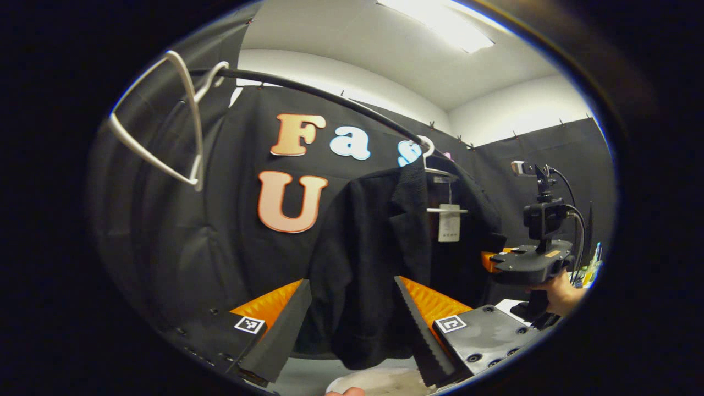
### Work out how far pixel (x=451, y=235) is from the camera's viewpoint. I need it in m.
The depth is 0.321 m.

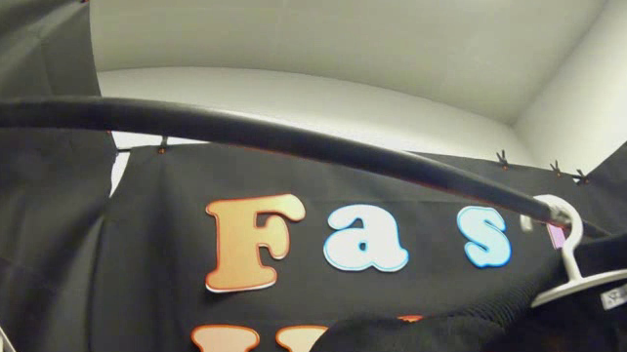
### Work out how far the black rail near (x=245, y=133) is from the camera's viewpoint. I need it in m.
The depth is 0.153 m.

